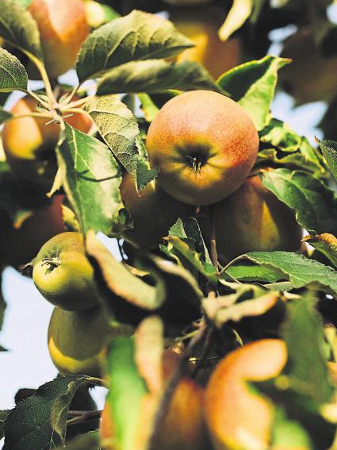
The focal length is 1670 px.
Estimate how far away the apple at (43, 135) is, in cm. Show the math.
Edges: (10, 109), (89, 132)
Physical size ≈ 5.3 cm
Size in pixels = √((89 - 10)² + (132 - 109)²) = 82 px
Depth = focal length × physical size / size in pixels = 1670 × 5.3 / 82 = 107.9 cm
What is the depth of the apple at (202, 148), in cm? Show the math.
Edges: (202, 90), (202, 206)
Physical size ≈ 7.1 cm
Size in pixels = 206 - 90 = 116 px
Depth = focal length × physical size / size in pixels = 1670 × 7.1 / 116 = 102.2 cm
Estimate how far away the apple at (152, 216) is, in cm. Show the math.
Edges: (124, 174), (188, 216)
Physical size ≈ 4.8 cm
Size in pixels = √((188 - 124)² + (216 - 174)²) = 77 px
Depth = focal length × physical size / size in pixels = 1670 × 4.8 / 77 = 104.1 cm
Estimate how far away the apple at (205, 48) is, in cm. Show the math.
Edges: (215, 7), (215, 80)
Physical size ≈ 5.4 cm
Size in pixels = 80 - 7 = 73 px
Depth = focal length × physical size / size in pixels = 1670 × 5.4 / 73 = 123.5 cm
